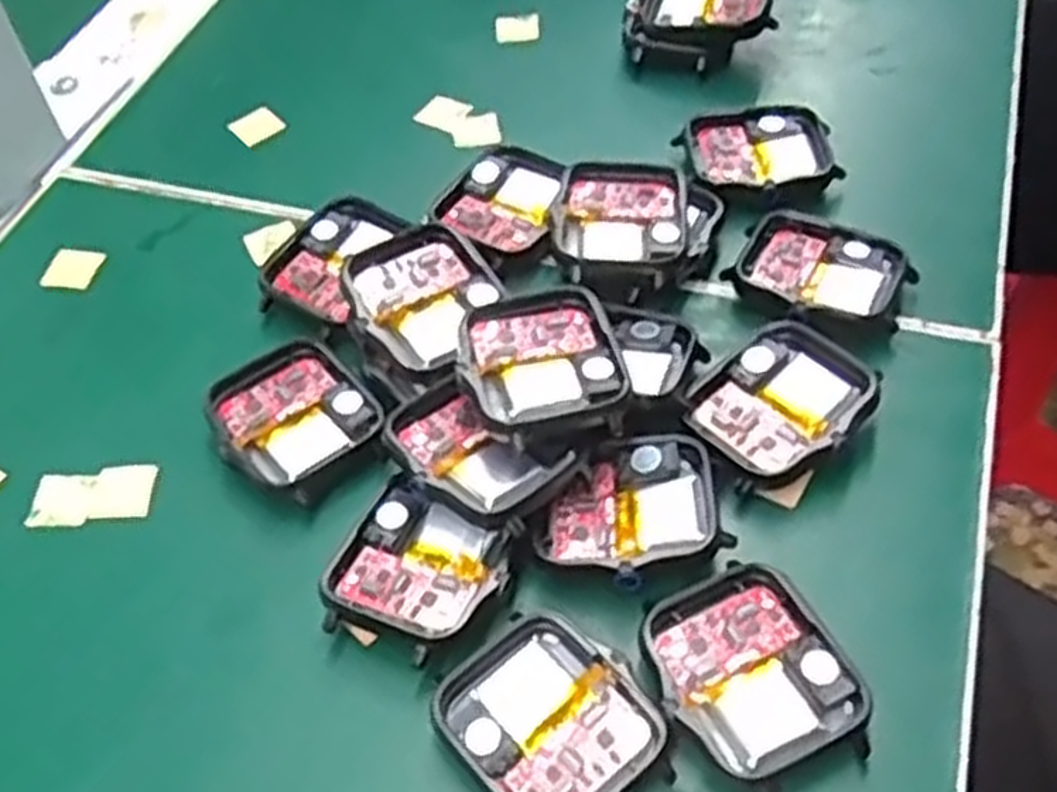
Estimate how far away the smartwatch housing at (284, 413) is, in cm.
28.3
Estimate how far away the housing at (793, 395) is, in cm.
27.1
